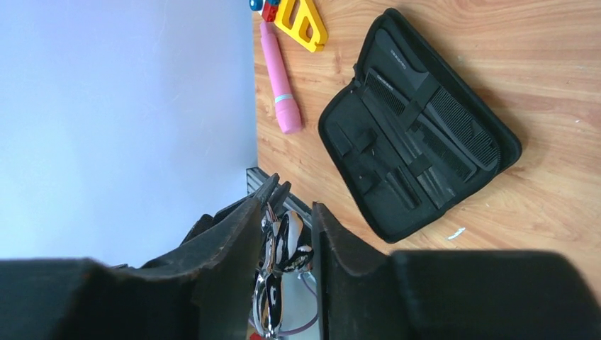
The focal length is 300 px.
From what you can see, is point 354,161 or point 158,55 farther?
point 158,55

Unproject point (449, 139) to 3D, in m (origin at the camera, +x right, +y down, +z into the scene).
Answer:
(0.157, -0.030, 0.313)

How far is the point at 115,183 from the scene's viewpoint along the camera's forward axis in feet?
2.403

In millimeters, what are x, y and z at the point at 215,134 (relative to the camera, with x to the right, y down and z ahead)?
(-222, -90, 819)

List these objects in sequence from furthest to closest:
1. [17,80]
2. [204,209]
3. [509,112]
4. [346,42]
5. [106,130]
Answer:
1. [204,209]
2. [106,130]
3. [17,80]
4. [346,42]
5. [509,112]

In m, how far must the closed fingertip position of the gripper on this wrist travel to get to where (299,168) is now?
0.484

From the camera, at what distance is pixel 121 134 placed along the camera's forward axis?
703 millimetres

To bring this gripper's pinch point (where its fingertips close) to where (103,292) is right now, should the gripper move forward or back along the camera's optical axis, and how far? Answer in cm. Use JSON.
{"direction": "back", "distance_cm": 11.6}

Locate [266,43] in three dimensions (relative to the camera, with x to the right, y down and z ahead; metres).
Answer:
(-0.060, -0.244, 0.594)

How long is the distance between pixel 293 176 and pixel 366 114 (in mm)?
283

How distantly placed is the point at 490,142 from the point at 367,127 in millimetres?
170

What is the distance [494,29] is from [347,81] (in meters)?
0.210

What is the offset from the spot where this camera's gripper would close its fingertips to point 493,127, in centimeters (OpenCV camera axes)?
(18.0, -5.5, 11.9)

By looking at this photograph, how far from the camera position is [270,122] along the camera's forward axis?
0.708 m

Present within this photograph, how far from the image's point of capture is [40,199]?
663mm

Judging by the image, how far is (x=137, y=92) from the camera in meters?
0.691

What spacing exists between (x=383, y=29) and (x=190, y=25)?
0.515 metres

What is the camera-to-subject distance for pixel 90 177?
2.295 ft

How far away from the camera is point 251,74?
810 mm

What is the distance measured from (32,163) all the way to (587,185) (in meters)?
0.882

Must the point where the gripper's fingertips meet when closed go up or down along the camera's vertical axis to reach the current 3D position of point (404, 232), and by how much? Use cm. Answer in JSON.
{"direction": "down", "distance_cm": 6.3}

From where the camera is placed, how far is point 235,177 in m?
0.898

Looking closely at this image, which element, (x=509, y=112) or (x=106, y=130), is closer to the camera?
(x=509, y=112)

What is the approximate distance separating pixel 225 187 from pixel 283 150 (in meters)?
0.293

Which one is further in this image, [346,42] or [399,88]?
[346,42]

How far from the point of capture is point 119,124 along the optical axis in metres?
0.693

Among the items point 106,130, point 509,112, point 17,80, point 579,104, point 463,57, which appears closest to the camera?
point 579,104
